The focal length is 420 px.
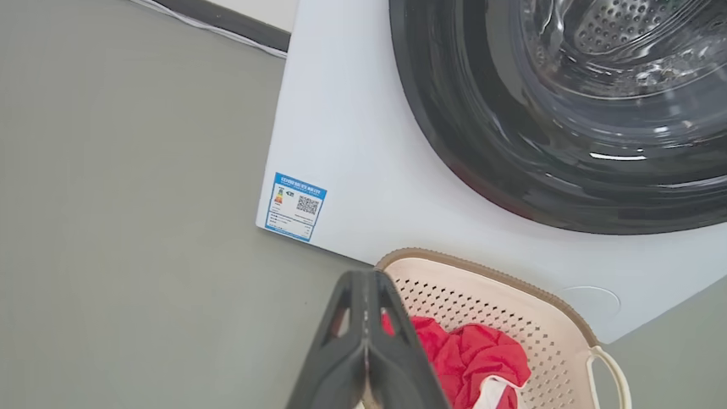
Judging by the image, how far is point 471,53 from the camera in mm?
382

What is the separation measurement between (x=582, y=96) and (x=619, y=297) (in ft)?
1.02

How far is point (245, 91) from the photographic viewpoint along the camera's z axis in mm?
842

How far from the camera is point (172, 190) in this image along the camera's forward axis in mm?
622

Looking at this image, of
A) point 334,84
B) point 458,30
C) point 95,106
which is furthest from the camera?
point 95,106

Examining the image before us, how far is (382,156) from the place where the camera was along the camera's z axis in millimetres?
477

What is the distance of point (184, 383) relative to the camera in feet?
1.49

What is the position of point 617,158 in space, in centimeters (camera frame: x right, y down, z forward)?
(27.2, -4.9, 43.4)

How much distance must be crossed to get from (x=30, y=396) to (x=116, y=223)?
229 mm

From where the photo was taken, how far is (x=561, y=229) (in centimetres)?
50.2

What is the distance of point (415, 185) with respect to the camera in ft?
1.63

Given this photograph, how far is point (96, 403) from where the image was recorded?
0.41 m

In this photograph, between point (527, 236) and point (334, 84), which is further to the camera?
point (527, 236)

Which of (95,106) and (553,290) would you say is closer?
(553,290)

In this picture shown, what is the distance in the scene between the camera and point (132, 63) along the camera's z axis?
2.600 feet

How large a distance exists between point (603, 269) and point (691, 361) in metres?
0.39

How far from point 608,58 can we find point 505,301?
0.31m

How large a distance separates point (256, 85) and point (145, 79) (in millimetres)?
205

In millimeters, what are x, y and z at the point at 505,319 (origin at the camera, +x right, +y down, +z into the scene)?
(193, 156, 548)

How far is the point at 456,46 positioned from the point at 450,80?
0.101 ft

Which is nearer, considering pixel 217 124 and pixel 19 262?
pixel 19 262

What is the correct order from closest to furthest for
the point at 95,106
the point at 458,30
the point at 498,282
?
the point at 458,30 → the point at 498,282 → the point at 95,106

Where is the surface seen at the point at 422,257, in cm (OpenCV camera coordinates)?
(7.2, 6.4, 49.9)
